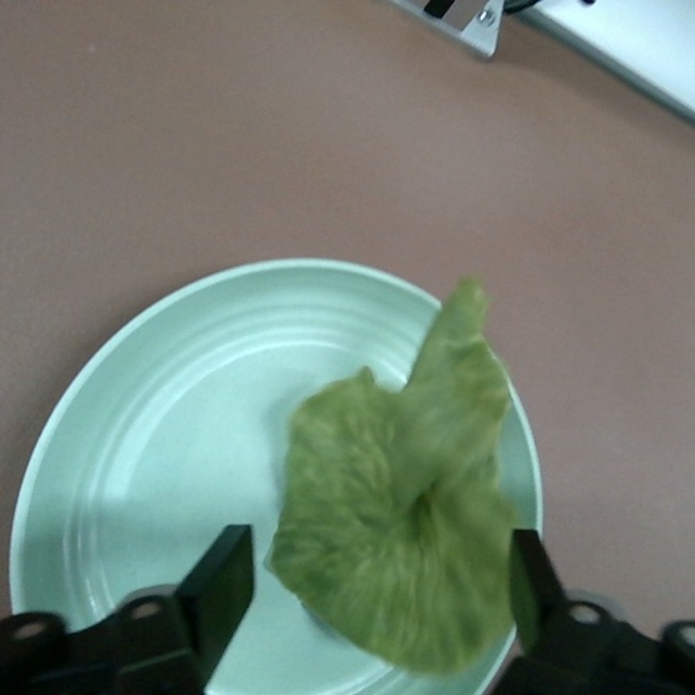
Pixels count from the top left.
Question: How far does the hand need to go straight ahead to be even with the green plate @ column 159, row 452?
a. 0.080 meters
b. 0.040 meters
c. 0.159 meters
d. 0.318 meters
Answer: b.

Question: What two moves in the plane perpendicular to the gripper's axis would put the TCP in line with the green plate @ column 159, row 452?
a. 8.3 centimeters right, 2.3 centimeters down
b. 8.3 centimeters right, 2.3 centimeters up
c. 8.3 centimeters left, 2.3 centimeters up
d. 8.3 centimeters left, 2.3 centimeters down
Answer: c.

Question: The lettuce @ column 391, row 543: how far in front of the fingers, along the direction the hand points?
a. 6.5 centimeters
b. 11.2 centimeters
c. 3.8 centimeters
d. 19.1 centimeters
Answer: c.

